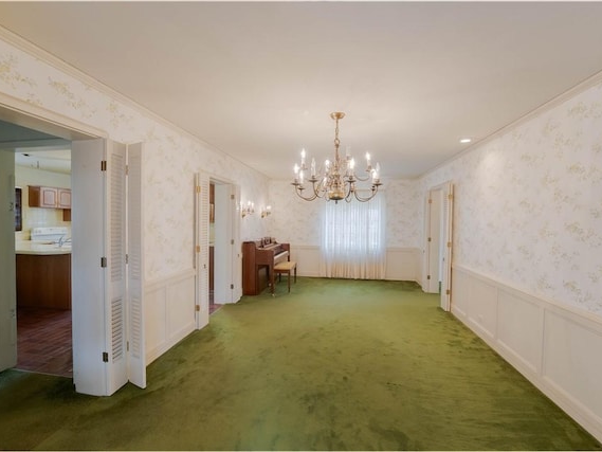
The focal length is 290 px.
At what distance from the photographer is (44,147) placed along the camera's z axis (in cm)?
269

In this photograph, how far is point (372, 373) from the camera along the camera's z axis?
2705 mm

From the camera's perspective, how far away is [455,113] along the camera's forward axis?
274cm

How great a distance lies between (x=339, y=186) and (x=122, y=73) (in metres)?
1.96

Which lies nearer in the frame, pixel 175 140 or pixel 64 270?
pixel 175 140

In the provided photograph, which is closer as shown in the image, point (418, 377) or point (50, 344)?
point (418, 377)

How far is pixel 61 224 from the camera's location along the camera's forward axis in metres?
6.50

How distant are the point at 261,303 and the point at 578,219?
13.6 ft

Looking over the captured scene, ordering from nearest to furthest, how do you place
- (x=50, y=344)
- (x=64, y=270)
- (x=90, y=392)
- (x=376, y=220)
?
(x=90, y=392) < (x=50, y=344) < (x=64, y=270) < (x=376, y=220)

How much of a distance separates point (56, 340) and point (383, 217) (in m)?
6.16

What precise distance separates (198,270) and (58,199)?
464 cm

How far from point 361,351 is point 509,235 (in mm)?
2011

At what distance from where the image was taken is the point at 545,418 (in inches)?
83.0

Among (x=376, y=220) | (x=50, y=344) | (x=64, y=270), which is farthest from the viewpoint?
(x=376, y=220)

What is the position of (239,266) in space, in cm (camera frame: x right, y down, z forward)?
(-111, 73, 517)

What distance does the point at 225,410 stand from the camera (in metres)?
2.16

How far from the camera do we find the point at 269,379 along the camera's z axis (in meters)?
2.58

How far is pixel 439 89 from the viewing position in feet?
7.34

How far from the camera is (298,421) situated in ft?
6.70

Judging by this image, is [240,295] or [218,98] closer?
[218,98]

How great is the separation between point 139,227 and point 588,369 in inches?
140

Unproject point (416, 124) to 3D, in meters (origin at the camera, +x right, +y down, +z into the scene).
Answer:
(1.23, -1.08, 3.06)

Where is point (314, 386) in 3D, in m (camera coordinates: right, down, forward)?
(0.12, 1.38, 2.47)
